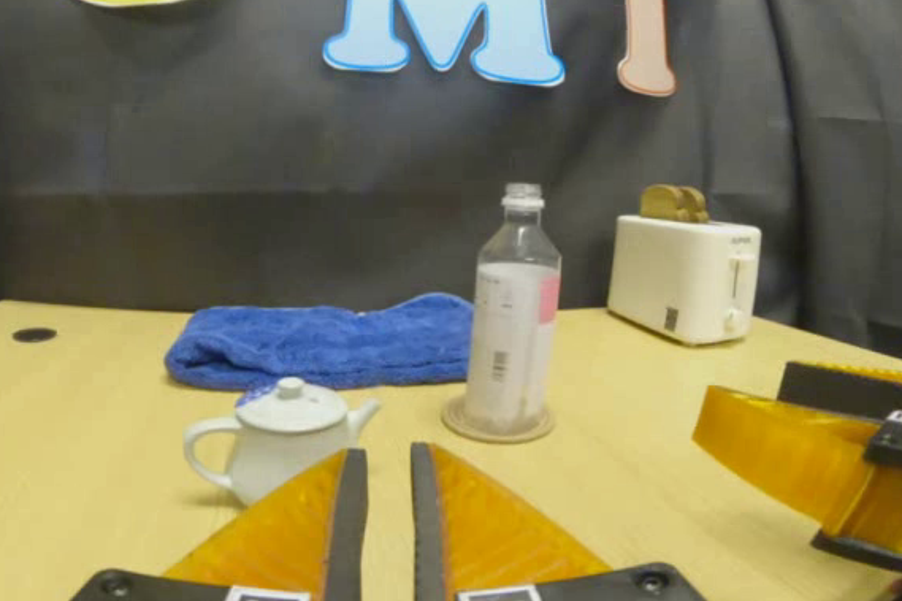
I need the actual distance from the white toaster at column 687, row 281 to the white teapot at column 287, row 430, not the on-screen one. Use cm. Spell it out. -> Fifty-three centimetres.
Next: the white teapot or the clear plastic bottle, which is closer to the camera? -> The white teapot.
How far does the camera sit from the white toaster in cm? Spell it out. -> Fifty-five centimetres.
